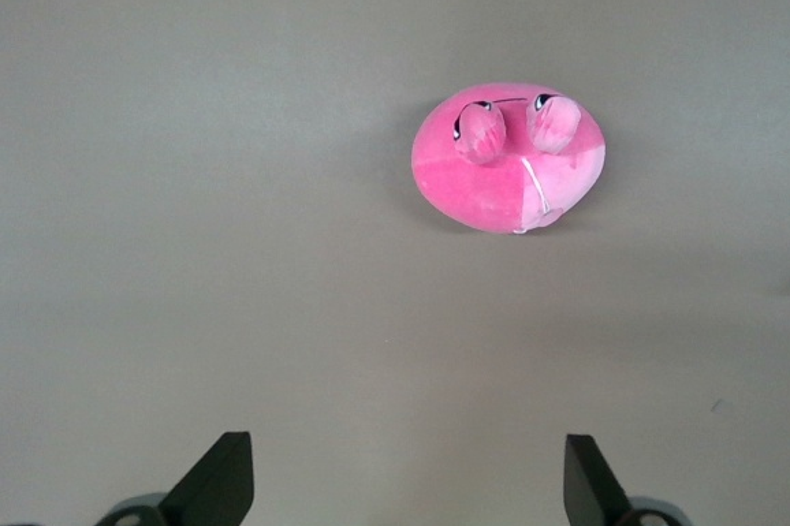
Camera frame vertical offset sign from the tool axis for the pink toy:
up
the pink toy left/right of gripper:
right
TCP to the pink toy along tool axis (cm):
31.5
